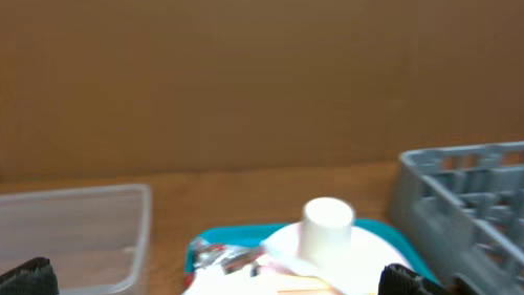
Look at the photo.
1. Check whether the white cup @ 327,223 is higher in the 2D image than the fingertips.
Yes.
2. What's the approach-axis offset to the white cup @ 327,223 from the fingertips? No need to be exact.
0.26 meters more.
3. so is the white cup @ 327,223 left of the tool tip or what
no
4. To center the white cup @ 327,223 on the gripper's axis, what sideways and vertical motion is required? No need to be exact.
The gripper should go 0.13 meters to the right and 0.18 meters down.
